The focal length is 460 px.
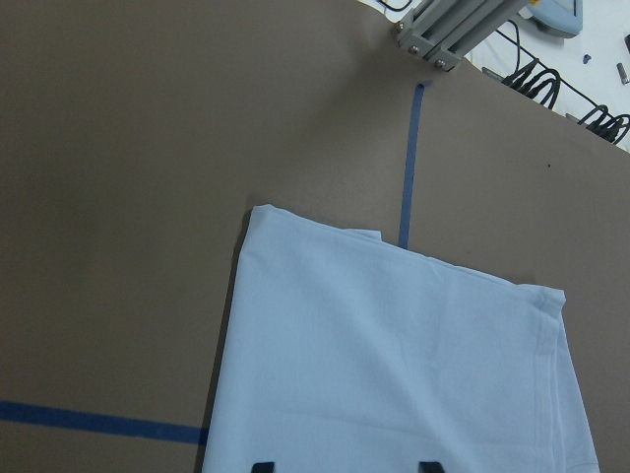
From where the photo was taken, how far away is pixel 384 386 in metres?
0.355

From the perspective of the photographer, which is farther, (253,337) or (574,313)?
(574,313)

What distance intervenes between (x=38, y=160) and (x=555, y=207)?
1.597ft

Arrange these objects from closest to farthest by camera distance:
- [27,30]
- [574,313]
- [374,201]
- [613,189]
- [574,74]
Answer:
[27,30]
[374,201]
[574,313]
[613,189]
[574,74]

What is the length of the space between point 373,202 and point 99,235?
0.215 metres

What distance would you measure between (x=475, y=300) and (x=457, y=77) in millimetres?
234

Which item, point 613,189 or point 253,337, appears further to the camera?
point 613,189

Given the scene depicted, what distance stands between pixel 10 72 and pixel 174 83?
0.340 ft

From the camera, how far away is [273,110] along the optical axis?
371mm

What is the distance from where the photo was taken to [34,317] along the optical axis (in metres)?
0.265

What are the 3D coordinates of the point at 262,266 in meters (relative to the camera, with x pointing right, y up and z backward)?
(-0.039, -0.020, -0.334)

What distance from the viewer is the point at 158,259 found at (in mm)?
304

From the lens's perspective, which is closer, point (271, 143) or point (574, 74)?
point (271, 143)

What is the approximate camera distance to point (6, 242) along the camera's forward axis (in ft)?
0.879

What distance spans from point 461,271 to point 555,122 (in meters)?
0.257

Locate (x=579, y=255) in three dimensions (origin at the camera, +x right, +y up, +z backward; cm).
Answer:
(28.8, -1.8, -49.9)

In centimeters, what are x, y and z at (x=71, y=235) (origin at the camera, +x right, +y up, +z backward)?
(-15.2, 0.3, -28.4)

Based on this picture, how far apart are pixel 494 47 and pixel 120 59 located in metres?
0.563

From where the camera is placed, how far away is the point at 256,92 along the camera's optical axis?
1.210 feet

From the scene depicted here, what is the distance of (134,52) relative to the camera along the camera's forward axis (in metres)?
0.332

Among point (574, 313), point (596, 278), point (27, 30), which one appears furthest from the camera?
point (596, 278)

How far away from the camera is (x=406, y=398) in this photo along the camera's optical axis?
360 millimetres

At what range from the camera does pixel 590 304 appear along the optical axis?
0.487m
